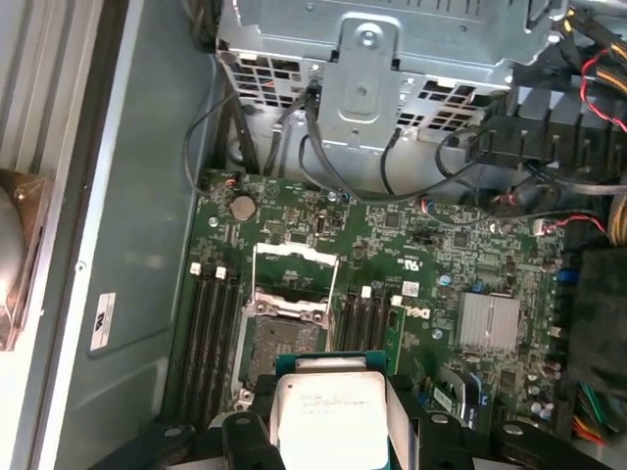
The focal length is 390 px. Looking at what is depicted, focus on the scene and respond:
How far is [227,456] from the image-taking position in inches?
3.66

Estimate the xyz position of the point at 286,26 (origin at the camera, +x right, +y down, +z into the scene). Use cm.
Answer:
(-1.6, -13.8, 25.0)

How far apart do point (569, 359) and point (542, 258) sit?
0.264ft

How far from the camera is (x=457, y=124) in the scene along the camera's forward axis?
0.315 meters

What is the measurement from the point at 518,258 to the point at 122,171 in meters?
0.297

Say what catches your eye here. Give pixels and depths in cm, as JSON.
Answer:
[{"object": "circuit board", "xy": [441, 255], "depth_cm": 31.9}, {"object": "cpu cover", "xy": [294, 251], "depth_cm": 32.1}]

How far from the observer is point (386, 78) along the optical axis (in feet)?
0.807

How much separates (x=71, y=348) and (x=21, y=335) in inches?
9.05

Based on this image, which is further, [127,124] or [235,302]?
[235,302]

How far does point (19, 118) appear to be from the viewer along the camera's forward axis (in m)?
0.357

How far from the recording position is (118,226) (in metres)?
0.213

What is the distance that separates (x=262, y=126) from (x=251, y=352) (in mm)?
195

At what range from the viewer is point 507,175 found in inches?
12.37

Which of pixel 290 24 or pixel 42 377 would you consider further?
pixel 290 24

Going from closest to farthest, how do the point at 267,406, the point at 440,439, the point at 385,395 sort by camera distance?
1. the point at 440,439
2. the point at 267,406
3. the point at 385,395

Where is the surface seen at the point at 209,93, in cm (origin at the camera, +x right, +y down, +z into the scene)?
(-8.5, -12.2, 32.2)

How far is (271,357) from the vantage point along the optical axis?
0.312 metres

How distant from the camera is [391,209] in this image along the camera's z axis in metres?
0.322
